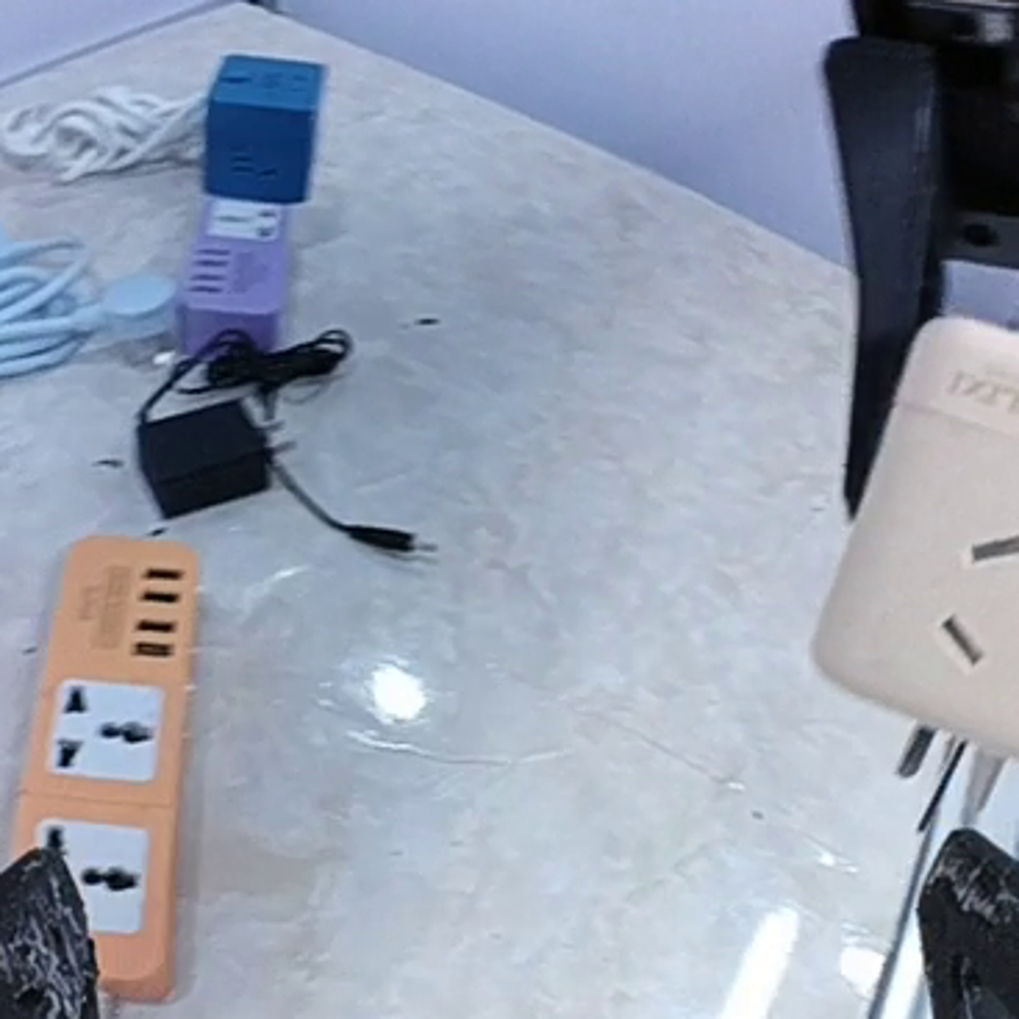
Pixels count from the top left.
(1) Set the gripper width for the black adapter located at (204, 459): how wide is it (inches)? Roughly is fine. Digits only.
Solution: 2
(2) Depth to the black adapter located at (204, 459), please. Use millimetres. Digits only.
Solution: 383
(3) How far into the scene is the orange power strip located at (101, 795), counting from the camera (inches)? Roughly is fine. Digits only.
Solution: 11
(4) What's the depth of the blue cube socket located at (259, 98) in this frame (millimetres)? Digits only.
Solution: 478
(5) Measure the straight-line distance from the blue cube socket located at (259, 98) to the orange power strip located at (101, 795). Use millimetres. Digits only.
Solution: 350
